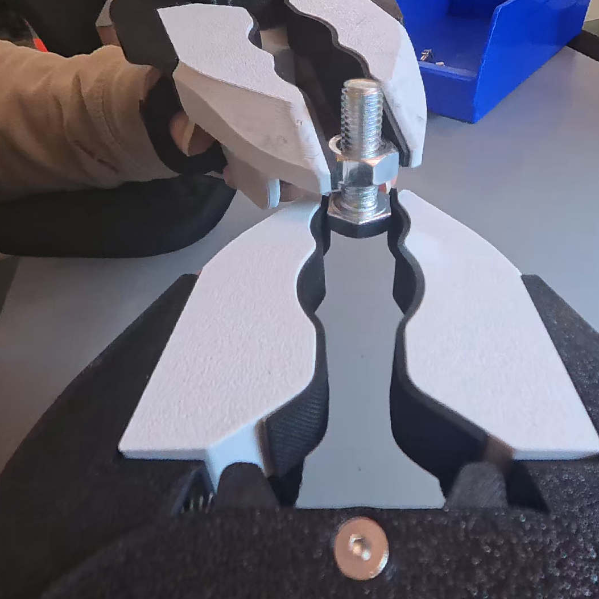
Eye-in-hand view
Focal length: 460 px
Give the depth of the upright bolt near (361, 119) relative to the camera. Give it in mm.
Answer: roughly 95 mm
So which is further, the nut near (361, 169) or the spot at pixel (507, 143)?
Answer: the spot at pixel (507, 143)
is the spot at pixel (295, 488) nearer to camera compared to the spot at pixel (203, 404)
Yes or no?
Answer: no
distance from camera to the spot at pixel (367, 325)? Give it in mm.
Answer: roughly 261 mm
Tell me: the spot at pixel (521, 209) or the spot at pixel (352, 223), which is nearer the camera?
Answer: the spot at pixel (352, 223)
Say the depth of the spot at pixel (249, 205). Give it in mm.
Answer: roughly 354 mm
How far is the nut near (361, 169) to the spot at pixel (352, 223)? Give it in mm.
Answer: roughly 15 mm
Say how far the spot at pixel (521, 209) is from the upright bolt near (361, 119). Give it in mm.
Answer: roughly 247 mm
